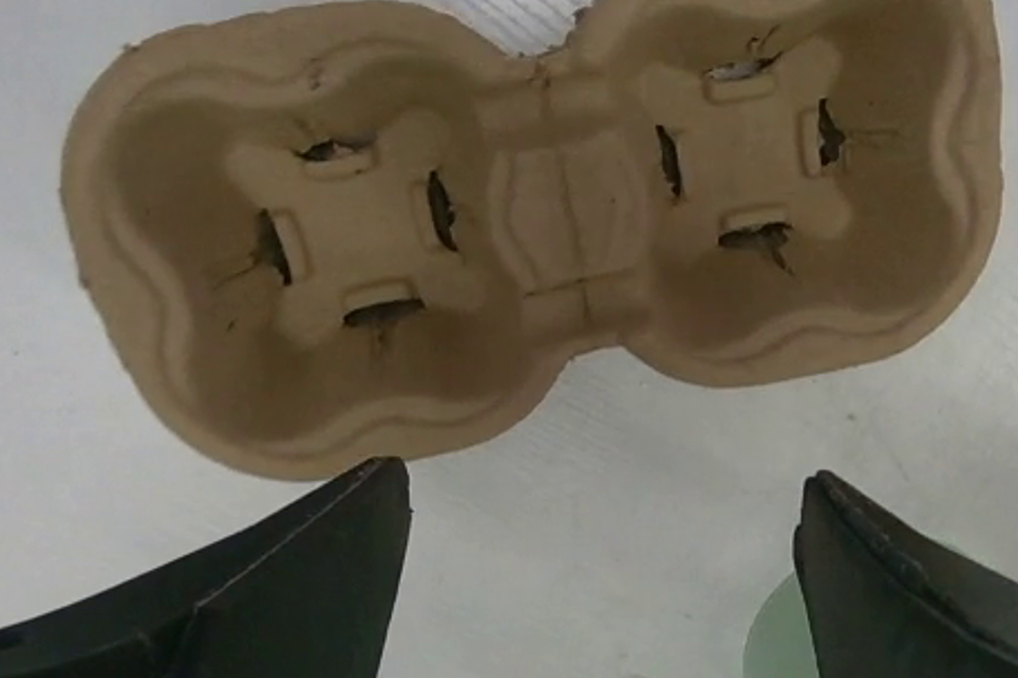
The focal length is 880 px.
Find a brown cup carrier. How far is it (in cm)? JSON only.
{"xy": [356, 222], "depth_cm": 23.6}
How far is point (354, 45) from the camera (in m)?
0.184
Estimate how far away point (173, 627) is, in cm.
7.9
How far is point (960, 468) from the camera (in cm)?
31.7
